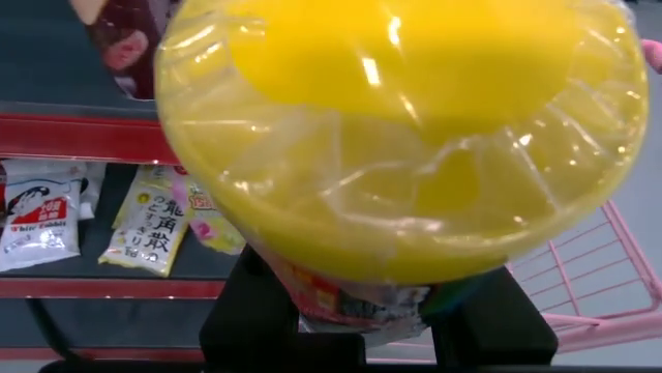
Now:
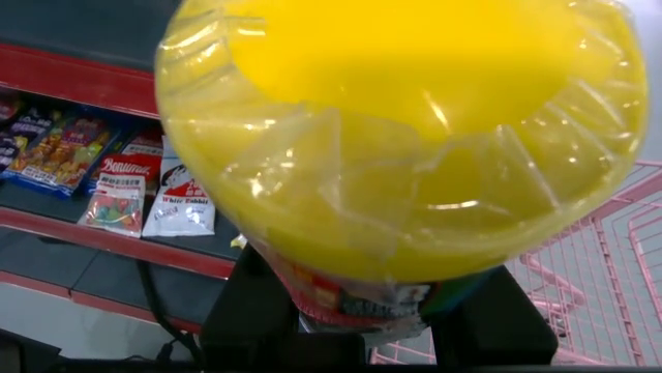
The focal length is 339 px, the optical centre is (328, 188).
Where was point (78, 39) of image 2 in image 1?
out of view
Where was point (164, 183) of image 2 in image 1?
[11, 212]
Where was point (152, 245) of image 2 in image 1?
[7, 280]
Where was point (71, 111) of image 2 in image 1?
out of view
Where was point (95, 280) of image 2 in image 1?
out of view
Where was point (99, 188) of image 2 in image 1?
out of view
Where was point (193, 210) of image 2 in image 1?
[50, 234]
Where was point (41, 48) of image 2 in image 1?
out of view
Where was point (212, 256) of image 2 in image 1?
[80, 277]
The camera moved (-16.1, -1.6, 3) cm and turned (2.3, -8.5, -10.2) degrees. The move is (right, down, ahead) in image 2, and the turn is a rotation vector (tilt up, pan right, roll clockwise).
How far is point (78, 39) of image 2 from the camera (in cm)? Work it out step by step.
Match in image 1: out of view, so can't triangulate
Depth ≈ 31.6 cm
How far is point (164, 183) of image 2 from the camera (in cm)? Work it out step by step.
Match in image 1: (11, 212)
Lens distortion: small
With the camera's turn undone = (11, 212) rotated by (-2.3, 8.5, 10.2) degrees = (94, 176)
Parallax in x = 94 - 164 = -70 px
Pixels from centre = 94 - 328 = -234 px
Depth = (focal length · move right - pixels from centre · move ahead) / parallax = (339 · (-16.1) - (-234) · 3) / (-70) = (-5457.9 - (-702)) / (-70) = -4755.9 / (-70) = 67.9 cm
